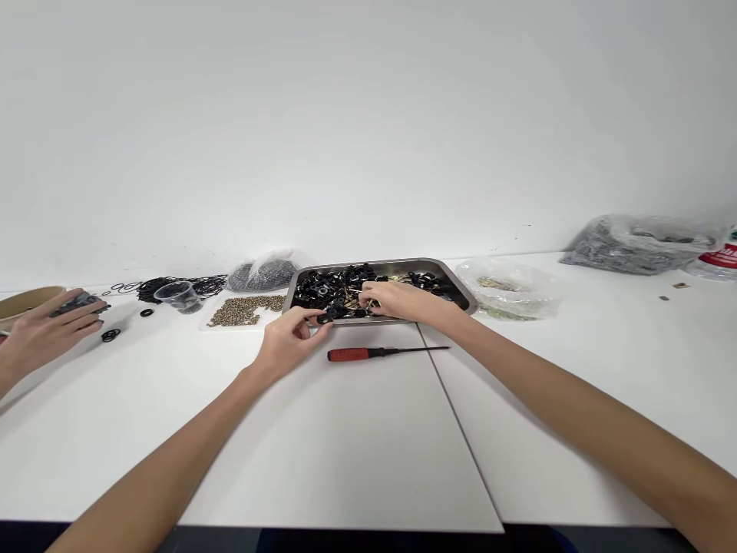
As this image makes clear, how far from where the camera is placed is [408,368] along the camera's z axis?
1.112 ft

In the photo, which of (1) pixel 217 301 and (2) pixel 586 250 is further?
(2) pixel 586 250

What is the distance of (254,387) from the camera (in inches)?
10.13

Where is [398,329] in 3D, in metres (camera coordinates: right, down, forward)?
(0.045, 0.115, 0.405)

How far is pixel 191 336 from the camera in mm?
382

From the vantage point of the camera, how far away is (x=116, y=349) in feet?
1.15

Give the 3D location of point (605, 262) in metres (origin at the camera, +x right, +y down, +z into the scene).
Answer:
(0.457, -0.036, 0.551)

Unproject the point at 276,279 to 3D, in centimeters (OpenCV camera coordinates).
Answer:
(-19.4, 1.0, 47.6)

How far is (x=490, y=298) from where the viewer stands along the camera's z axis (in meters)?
0.41

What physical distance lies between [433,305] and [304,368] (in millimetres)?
209

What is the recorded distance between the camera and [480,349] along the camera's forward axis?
0.988 ft

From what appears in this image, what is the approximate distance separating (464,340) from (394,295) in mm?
109

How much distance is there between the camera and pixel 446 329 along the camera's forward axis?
0.32 metres

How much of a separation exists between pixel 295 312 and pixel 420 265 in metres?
0.32

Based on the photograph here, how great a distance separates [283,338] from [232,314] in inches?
9.00

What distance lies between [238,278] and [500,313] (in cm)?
49.2

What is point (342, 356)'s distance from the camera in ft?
1.10

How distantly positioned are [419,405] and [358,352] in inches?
4.08

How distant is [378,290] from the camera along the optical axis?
1.171 ft

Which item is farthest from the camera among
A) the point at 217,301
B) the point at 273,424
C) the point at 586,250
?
the point at 586,250

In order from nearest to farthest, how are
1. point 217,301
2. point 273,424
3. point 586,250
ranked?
point 273,424 < point 217,301 < point 586,250
